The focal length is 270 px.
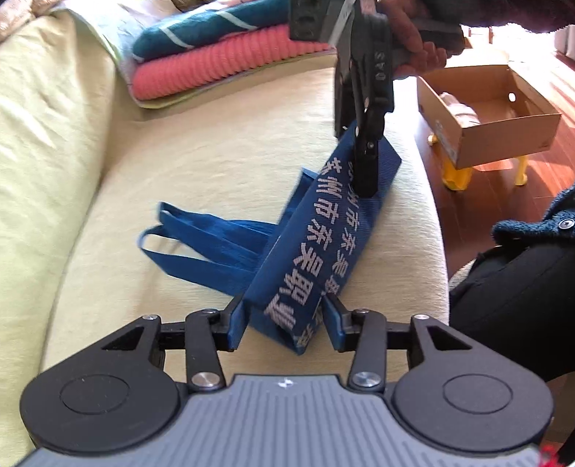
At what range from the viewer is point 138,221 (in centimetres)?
32.2

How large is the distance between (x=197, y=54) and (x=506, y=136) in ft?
2.181

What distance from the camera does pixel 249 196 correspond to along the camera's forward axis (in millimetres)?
273

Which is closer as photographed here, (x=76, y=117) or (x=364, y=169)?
(x=364, y=169)

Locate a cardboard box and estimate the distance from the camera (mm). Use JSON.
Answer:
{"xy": [495, 107], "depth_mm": 491}

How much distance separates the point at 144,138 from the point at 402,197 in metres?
0.517

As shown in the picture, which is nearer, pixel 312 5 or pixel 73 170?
pixel 312 5

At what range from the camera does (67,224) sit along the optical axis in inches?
14.15

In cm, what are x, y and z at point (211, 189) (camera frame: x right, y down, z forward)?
(-8.8, -5.1, 30.1)

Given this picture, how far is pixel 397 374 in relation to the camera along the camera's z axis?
14.2 centimetres

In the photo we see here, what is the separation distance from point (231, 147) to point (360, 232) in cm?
23.0

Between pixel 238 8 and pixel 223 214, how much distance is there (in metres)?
0.449

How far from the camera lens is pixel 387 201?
222 mm

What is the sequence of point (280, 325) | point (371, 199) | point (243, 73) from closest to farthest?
point (280, 325)
point (371, 199)
point (243, 73)

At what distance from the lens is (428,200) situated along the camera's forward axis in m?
0.217

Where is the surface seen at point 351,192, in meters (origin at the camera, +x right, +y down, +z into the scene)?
(0.043, -0.028, 0.178)

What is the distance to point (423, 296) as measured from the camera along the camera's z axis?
166 mm

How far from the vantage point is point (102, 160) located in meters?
0.463
